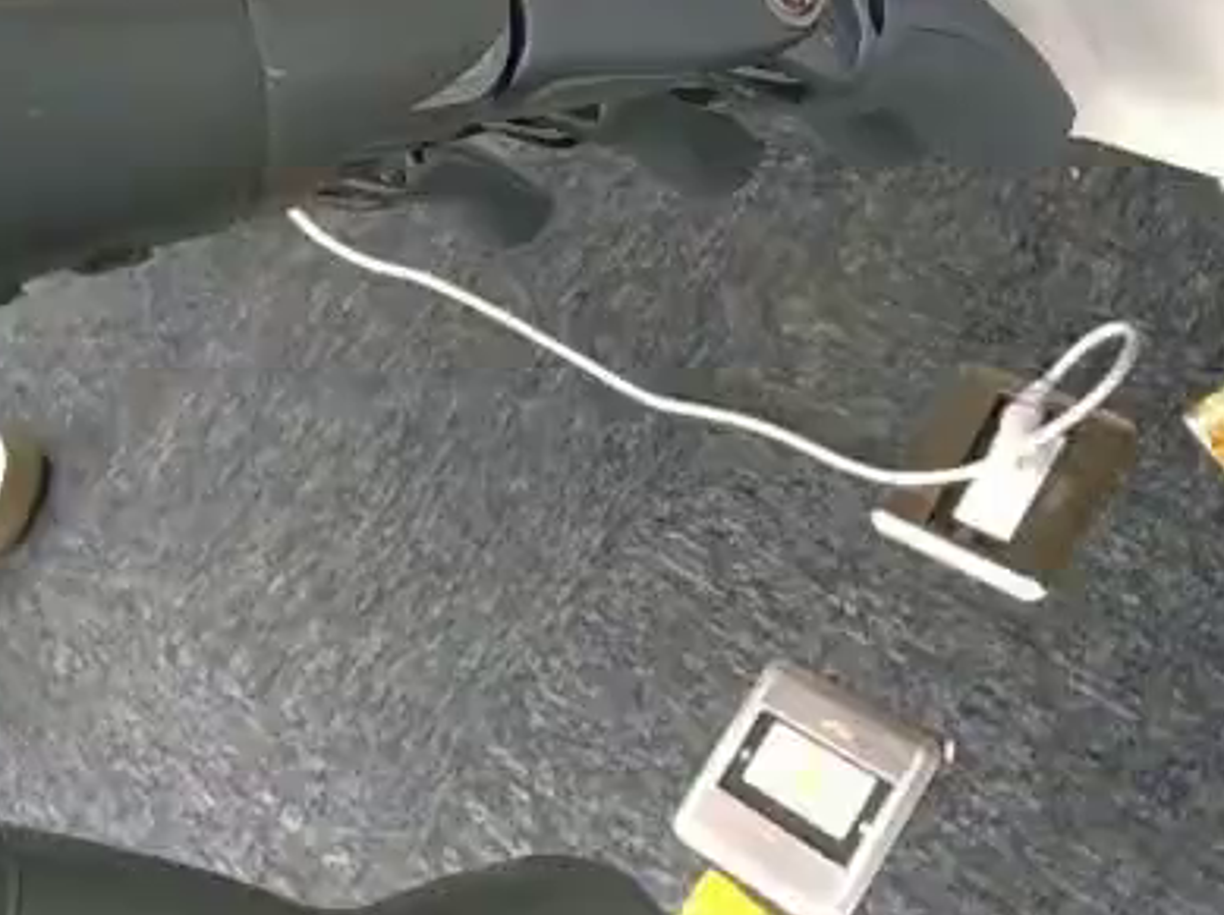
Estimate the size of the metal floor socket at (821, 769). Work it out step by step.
Physical size: about 10.2 cm
Edge pixels: (749, 887), (861, 705)
Size in the image = sqrt((861 - 749)^2 + (887 - 705)^2) = 214 px
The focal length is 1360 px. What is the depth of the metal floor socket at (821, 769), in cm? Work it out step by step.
Distance = focal length * physical size / size in the image = 1360 * 10.2 / 214 = 64.8 cm
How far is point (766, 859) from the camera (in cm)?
65.1
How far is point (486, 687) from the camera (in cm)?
75.9
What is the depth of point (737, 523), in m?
0.733
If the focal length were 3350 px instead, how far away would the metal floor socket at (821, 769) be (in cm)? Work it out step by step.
Distance = focal length * physical size / size in the image = 3350 * 10.2 / 214 = 159.7 cm
